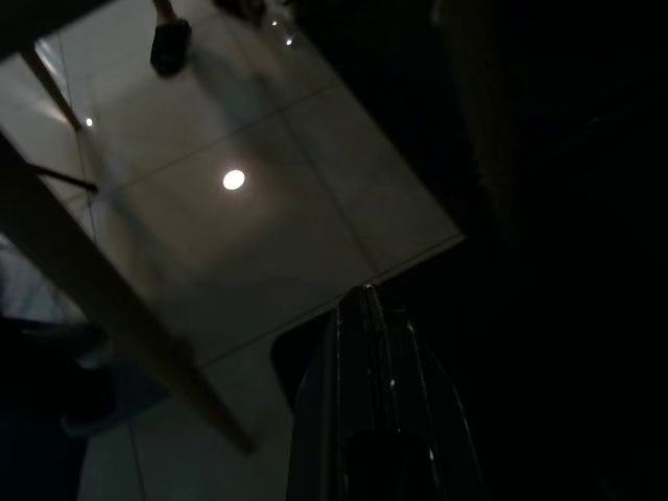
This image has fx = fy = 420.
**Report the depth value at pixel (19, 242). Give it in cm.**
31 centimeters.

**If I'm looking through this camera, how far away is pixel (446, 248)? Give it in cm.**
Estimated at 86 centimeters.

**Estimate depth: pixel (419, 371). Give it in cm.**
8 centimeters, roughly.

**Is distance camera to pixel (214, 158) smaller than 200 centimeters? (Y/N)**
Y.

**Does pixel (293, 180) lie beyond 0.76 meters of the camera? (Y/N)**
Y.

